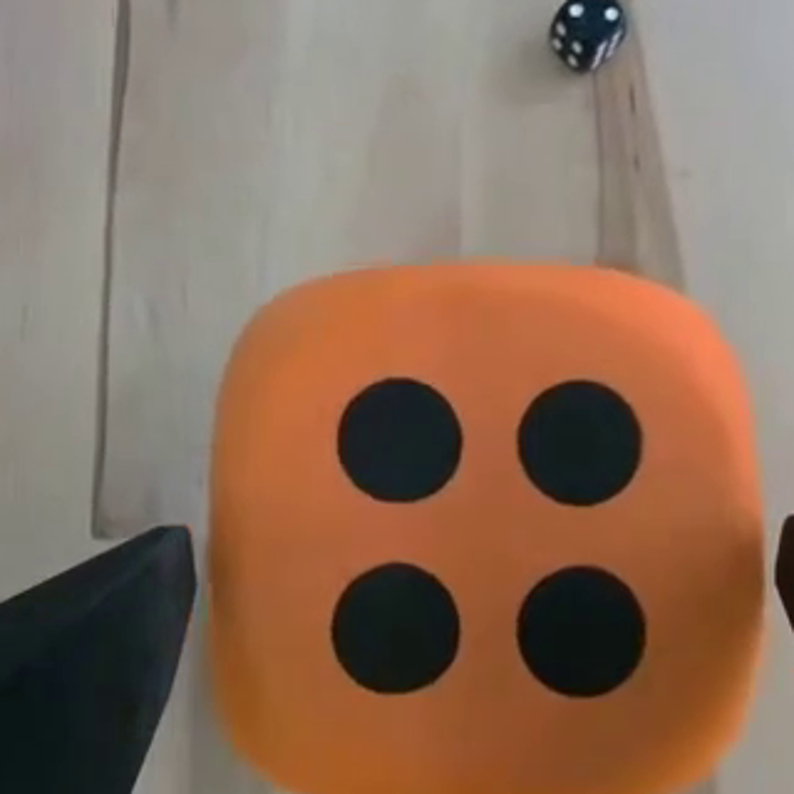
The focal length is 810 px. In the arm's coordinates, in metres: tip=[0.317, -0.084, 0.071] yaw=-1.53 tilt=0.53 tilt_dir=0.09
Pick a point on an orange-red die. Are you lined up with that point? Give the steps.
Orange-red die: pixel (490, 512)
Going straight down, the gripper lands at: (504, 567)
Gap right in the picture ~ -0.002 m
Gap up in the picture ~ 0.007 m
Picture right, in the arm's axes = (cos(yaw), sin(yaw)) = (cos(-1.53), sin(-1.53)) = (0.041, -0.999)
Picture up, in the arm's axes = (-sin(yaw), cos(yaw)) = (0.999, 0.041)
Move = gap right * picture right + gap up * picture up = -0.002 * (0.041, -0.999) + 0.007 * (0.999, 0.041) = (0.007, 0.002) m
Goal = tip + move = (0.317, -0.084) + (0.007, 0.002) = (0.324, -0.082) m
Distance to move = sqrt(0.007**2 + 0.002**2) = 0.007 m
Lined up (within 0.02 m)? 0.007 < 0.02, so yes
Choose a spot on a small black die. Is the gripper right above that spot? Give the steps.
Small black die: pixel (589, 50)
Going straight down, the gripper lands at: (504, 567)
Gap right in the picture ~ 0.027 m
Gap up in the picture ~ 0.123 m
Picture right, in the arm's axes = (cos(yaw), sin(yaw)) = (cos(-1.53), sin(-1.53)) = (0.041, -0.999)
Picture up, in the arm's axes = (-sin(yaw), cos(yaw)) = (0.999, 0.041)
Move = gap right * picture right + gap up * picture up = 0.027 * (0.041, -0.999) + 0.123 * (0.999, 0.041) = (0.124, -0.022) m
Goal = tip + move = (0.317, -0.084) + (0.124, -0.022) = (0.441, -0.106) m
Distance to move = sqrt(0.124**2 + (-0.022)**2) = 0.126 m
Lined up (within 0.02 m)? 0.126 >= 0.02, so no
